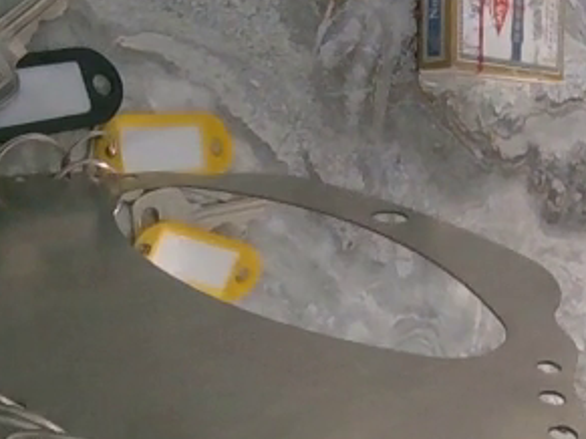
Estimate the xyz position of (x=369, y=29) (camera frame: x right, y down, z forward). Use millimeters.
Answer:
(30, -73, 312)

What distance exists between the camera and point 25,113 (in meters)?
0.225

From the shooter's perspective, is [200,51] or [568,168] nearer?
[200,51]

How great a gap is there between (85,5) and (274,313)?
0.120m

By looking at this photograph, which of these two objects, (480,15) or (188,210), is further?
(480,15)

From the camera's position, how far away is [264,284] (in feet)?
0.932

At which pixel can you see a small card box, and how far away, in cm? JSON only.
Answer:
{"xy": [490, 1], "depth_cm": 33.1}

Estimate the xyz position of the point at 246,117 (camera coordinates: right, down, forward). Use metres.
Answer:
(-0.015, -0.034, 0.275)

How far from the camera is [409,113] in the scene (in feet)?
1.086

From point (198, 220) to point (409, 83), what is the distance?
11.8cm

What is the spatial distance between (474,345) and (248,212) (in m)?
0.154

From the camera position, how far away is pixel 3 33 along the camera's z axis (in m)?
0.220

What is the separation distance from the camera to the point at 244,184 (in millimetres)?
271

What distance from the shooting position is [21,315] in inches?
6.36

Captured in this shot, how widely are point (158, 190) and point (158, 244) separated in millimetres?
17

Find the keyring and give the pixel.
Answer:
(212, 353)

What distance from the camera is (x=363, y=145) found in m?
0.313

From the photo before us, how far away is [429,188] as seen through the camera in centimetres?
34.2

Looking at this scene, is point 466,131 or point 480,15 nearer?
point 480,15
